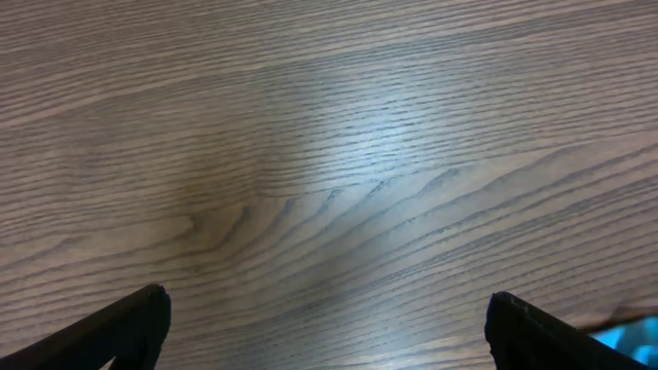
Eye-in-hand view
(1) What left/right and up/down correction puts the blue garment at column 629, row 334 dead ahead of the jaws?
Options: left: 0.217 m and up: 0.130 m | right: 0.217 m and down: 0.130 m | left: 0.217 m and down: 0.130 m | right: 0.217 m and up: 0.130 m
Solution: right: 0.217 m and down: 0.130 m
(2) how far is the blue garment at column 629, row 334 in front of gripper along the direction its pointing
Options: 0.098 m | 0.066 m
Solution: 0.098 m
